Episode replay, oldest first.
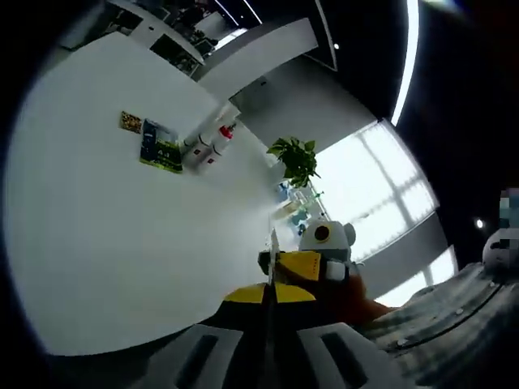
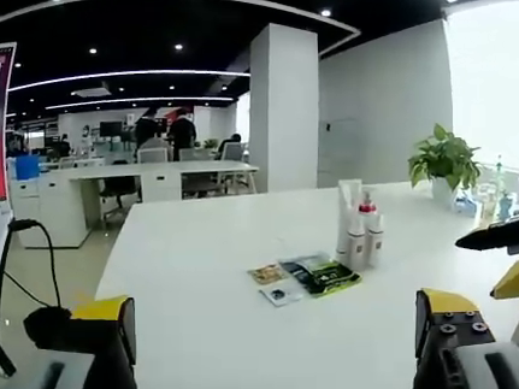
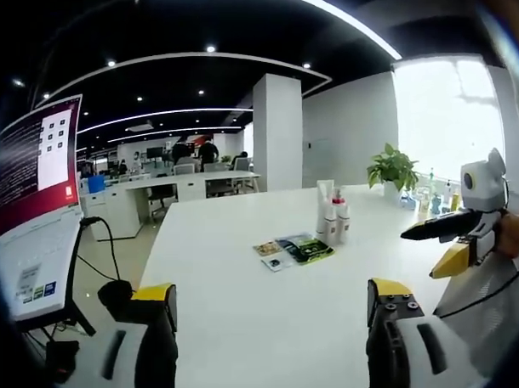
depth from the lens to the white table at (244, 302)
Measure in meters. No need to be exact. 0.28
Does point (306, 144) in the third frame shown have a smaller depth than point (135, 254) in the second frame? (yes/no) no
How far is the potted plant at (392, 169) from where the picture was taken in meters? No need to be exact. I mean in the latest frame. 0.92
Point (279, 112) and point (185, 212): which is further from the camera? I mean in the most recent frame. point (279, 112)
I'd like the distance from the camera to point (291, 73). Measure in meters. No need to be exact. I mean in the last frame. 2.78
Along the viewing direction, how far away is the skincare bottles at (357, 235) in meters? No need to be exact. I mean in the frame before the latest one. 0.47
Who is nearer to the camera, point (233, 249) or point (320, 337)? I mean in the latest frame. point (320, 337)
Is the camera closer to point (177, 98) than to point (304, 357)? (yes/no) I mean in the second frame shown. no
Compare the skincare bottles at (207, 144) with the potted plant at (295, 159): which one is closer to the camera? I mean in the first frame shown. skincare bottles
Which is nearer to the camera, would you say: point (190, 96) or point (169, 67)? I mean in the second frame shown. point (169, 67)
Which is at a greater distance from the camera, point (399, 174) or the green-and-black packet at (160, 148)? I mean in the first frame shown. point (399, 174)
